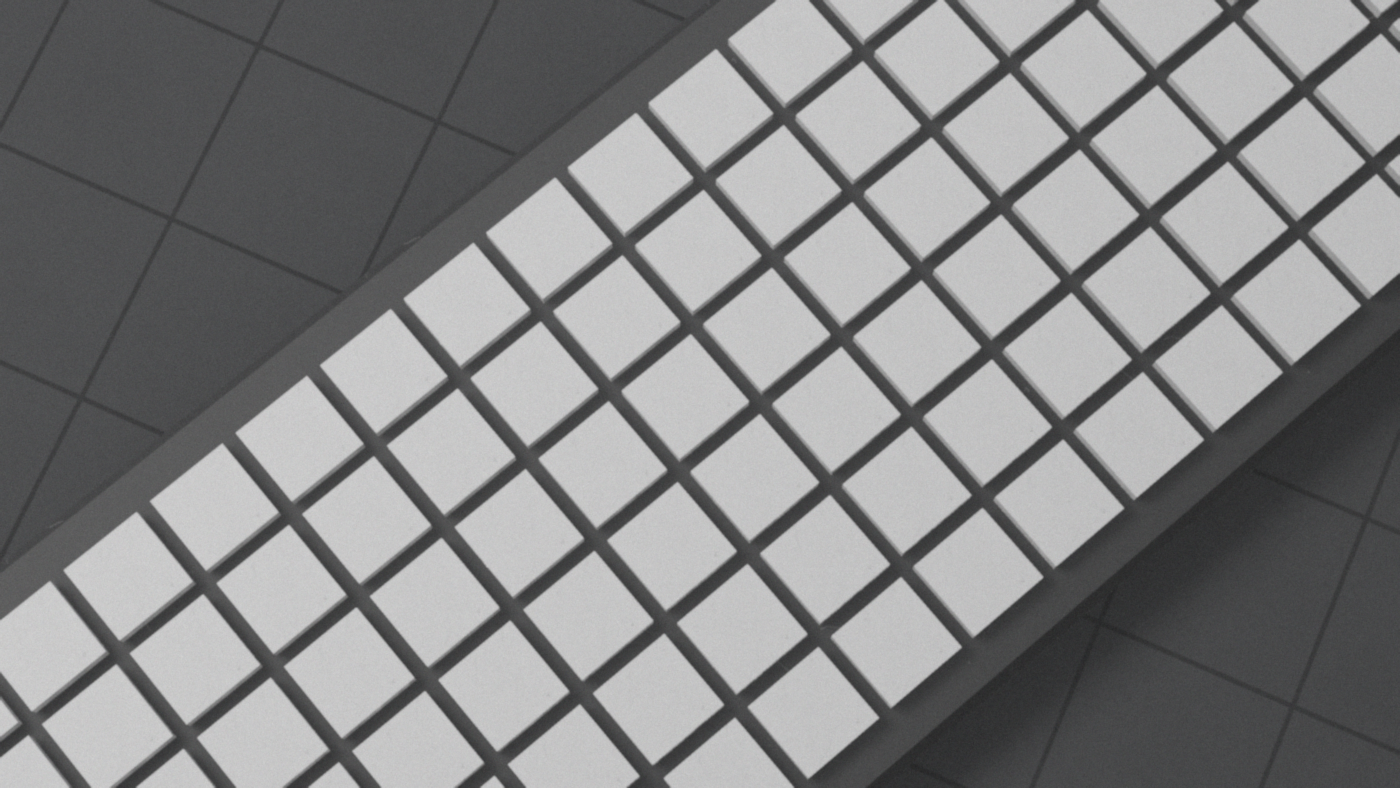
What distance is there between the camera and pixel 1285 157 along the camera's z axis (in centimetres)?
47.3

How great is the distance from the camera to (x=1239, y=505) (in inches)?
18.74

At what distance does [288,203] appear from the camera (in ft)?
1.600

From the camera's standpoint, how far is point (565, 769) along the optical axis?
449 millimetres

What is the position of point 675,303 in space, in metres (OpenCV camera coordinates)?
(-0.004, -0.016, 0.469)

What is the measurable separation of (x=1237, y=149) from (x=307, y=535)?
7.15 inches

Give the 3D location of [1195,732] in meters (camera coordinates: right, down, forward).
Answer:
(0.089, 0.061, 0.467)

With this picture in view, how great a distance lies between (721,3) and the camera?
48.2 centimetres

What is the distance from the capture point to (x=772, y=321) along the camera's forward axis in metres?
0.466

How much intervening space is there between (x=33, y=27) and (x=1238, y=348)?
0.232 metres

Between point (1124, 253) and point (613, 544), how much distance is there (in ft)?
0.346

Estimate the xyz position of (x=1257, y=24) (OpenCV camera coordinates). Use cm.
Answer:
(10.2, -6.8, 47.8)

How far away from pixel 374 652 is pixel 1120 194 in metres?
0.157

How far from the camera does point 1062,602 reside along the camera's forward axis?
458 millimetres

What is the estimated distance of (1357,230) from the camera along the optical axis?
470 millimetres

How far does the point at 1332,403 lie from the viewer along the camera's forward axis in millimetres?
480

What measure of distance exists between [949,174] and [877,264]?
0.070 feet

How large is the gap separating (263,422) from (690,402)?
7.6 centimetres
